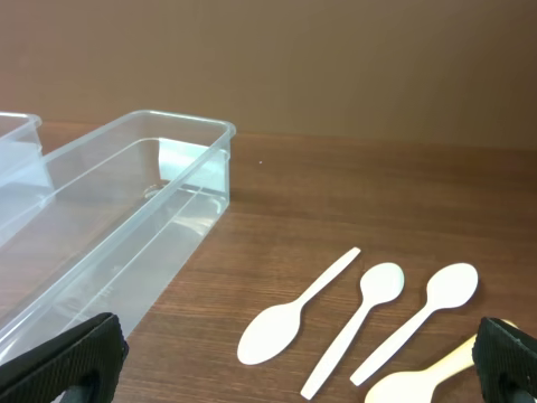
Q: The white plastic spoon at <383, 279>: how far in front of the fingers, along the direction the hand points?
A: Around 21.8 centimetres to go.
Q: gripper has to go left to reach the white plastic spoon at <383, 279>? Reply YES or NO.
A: NO
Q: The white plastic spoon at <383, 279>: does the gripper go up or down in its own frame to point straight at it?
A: You'd move down.
